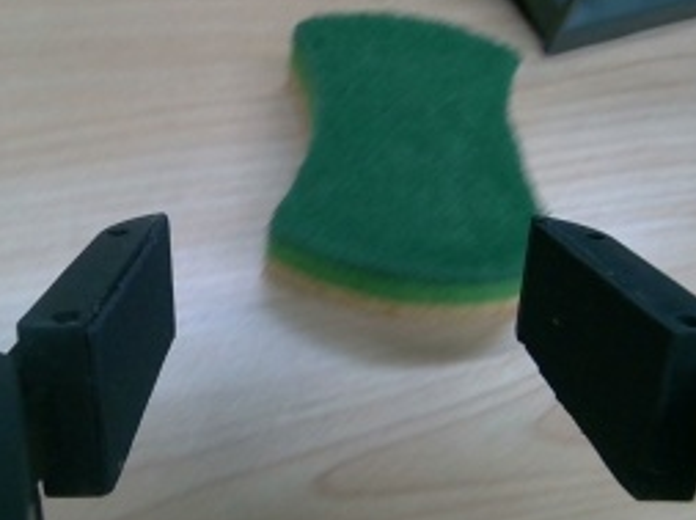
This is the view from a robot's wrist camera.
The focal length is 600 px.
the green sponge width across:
58 millimetres.
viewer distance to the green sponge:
157 millimetres.
